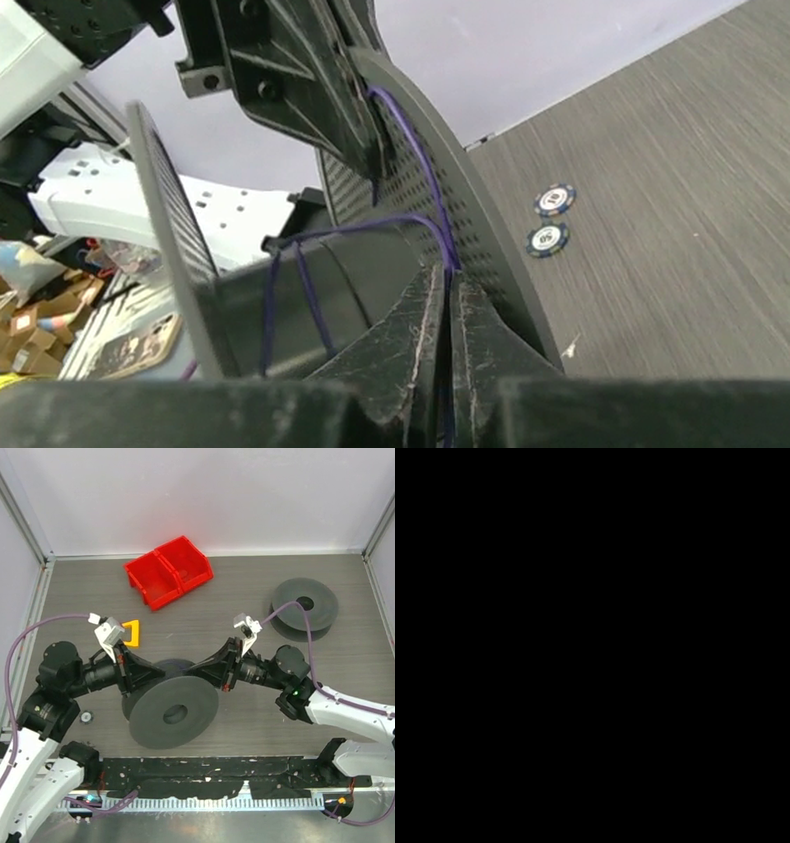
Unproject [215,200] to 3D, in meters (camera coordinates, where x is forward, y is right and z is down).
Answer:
(0.471, -0.134, -0.018)

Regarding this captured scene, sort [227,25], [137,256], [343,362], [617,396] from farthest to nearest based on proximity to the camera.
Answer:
[137,256] → [227,25] → [343,362] → [617,396]

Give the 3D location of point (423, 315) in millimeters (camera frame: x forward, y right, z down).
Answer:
(110, 6, 16)

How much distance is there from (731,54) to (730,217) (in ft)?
0.714

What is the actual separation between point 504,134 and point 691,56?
0.690 feet

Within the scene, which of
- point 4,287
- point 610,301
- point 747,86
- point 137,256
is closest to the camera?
point 610,301

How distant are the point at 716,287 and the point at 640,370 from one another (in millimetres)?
78

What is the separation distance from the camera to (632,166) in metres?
0.516

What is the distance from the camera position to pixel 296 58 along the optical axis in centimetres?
20.4

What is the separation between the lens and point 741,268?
0.386 m

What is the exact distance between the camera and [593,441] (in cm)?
3.1

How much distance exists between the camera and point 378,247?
185mm

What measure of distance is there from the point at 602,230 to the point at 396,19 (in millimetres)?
349

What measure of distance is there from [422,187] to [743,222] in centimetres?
34.2

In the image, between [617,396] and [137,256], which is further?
[137,256]

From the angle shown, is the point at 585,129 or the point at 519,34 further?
the point at 519,34

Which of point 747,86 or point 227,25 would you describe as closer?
point 227,25

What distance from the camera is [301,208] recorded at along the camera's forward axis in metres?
0.461

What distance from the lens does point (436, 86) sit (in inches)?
28.76

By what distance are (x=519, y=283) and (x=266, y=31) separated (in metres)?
0.140

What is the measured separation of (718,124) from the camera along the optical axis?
491 millimetres

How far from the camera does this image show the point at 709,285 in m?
0.391

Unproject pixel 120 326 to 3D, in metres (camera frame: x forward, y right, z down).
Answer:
(0.888, -0.381, 0.143)
